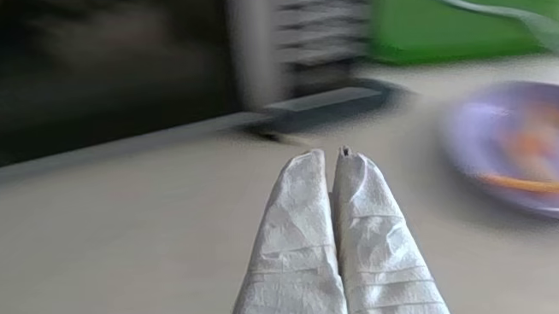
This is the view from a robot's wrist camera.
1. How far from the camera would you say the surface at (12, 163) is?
20.6 in
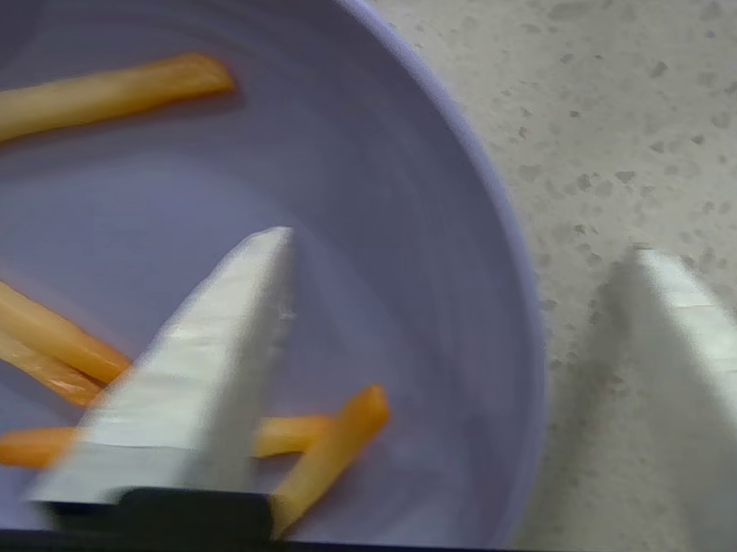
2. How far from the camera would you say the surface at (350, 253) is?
5.1 in
